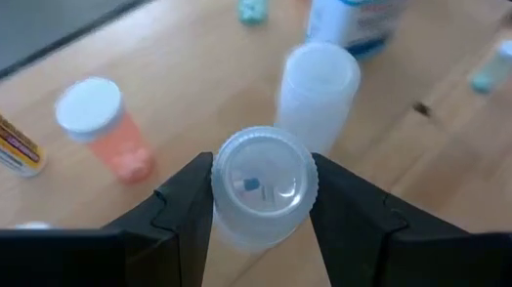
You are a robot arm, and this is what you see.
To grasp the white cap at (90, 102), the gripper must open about 2.6 cm.
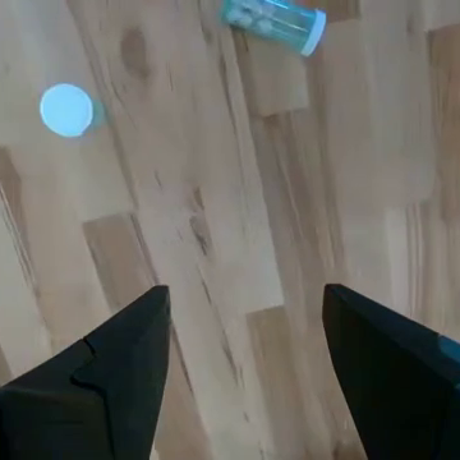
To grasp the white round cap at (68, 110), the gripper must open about 2.7 cm.
